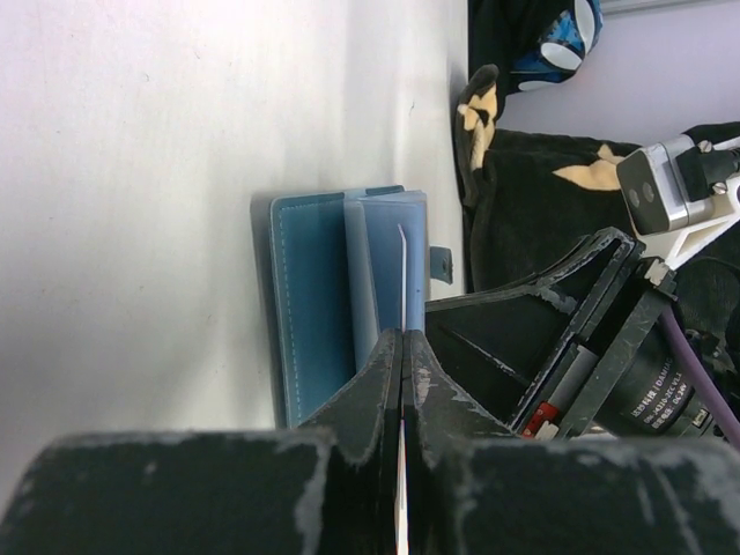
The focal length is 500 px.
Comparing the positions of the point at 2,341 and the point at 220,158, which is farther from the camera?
the point at 220,158

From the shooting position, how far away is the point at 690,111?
668mm

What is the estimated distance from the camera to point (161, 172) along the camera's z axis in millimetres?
135

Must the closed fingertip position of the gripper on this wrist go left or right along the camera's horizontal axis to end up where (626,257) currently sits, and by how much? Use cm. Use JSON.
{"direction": "right", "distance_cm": 9.9}

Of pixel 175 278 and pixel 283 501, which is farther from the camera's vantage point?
pixel 175 278

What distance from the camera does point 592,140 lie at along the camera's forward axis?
556 millimetres

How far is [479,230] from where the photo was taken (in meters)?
0.47

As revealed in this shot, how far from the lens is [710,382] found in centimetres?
18.6

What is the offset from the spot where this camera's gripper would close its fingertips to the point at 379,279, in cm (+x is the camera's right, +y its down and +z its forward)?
(-0.6, -1.8, 3.6)

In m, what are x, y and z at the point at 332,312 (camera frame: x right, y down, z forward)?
(-0.013, 0.013, 0.182)

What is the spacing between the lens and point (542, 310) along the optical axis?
21.6 centimetres

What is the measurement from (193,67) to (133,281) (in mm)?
64

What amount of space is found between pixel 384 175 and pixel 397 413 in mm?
216

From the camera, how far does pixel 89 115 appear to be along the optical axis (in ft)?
0.38

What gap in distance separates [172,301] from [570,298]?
157 millimetres

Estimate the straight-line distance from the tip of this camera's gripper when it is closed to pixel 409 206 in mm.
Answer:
60

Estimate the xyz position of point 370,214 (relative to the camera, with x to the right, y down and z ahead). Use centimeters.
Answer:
(0.1, -2.3, 18.2)

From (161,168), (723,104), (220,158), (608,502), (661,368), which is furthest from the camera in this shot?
(723,104)

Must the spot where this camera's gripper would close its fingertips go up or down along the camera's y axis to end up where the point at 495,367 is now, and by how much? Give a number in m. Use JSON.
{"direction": "down", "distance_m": 0.020}

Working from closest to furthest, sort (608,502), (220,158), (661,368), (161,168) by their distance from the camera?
(608,502) → (161,168) → (220,158) → (661,368)

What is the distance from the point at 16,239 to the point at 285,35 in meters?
0.13

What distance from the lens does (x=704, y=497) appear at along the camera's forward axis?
0.03 metres

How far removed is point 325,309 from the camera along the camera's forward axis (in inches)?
7.06

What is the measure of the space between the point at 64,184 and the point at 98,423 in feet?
0.17

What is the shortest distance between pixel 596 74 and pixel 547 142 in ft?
0.93

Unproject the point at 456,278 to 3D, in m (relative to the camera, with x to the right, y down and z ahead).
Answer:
(0.079, 0.000, 0.450)

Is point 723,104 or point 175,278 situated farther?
point 723,104
